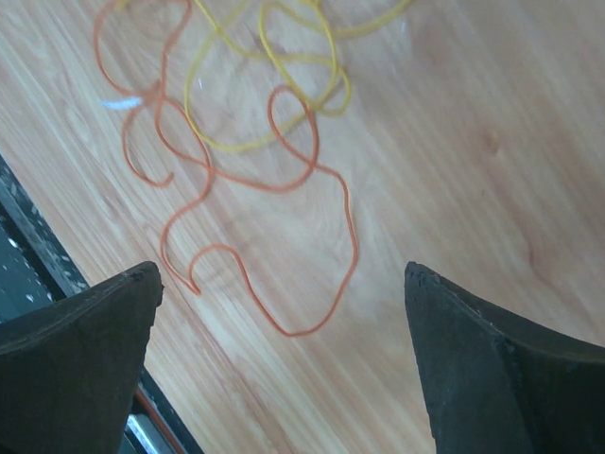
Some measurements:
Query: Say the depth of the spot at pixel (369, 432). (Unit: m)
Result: 0.237 m
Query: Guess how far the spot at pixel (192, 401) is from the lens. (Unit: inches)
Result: 10.9 in
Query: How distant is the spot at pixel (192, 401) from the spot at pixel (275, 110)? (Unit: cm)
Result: 20.4 cm
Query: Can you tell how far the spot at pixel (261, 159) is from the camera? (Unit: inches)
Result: 8.5 in
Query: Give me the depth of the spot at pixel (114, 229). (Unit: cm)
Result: 26.2 cm
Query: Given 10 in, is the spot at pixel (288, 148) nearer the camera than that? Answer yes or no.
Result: yes
